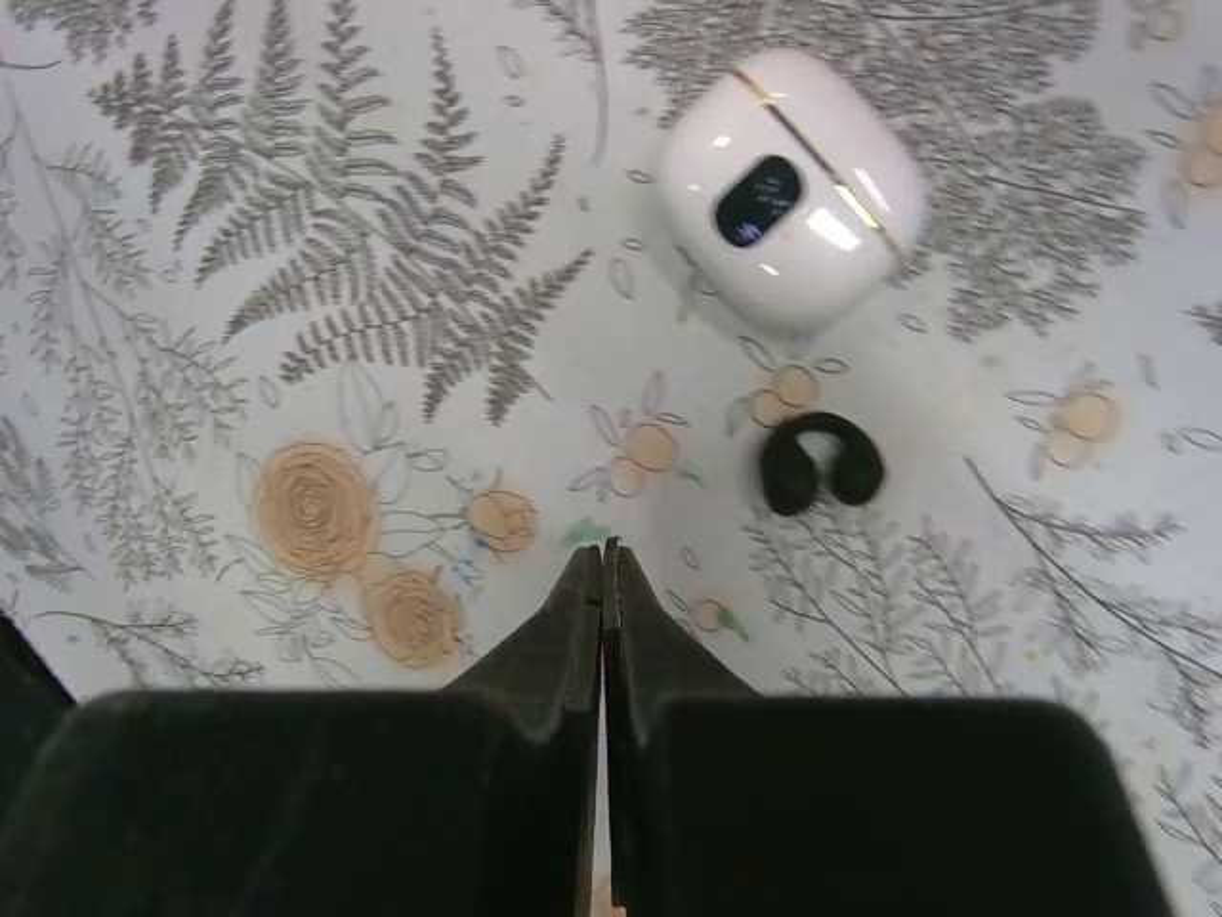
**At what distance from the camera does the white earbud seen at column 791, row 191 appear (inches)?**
5.7 inches

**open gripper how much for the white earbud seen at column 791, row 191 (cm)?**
4.4 centimeters

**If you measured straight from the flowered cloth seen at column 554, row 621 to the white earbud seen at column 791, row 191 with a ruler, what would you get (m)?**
0.096 meters

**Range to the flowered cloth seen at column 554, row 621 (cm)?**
10.2 centimeters

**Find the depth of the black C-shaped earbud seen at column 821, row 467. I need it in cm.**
17.2 centimeters

